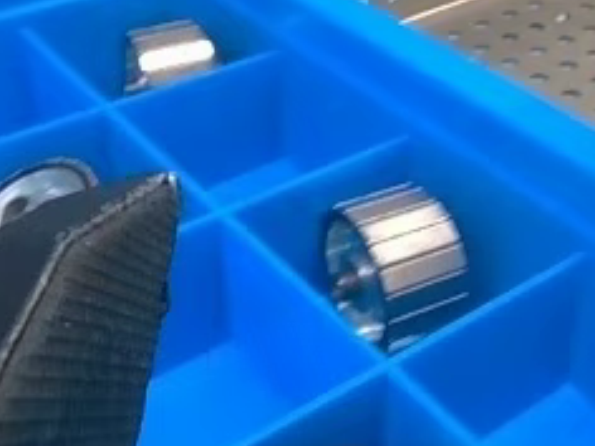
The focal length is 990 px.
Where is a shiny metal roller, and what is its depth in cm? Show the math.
Position in the image: (394, 248)
Edges: (330, 288), (463, 246)
Span in the image = sqrt((463 - 330)**2 + (288 - 246)**2) = 139 px
Real span ~ 3.2 cm
Depth = focal length * real span / span in the image = 990 * 3.2 / 139 = 22.8 cm
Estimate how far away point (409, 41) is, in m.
0.243
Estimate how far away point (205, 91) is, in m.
0.259
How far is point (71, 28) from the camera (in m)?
0.279
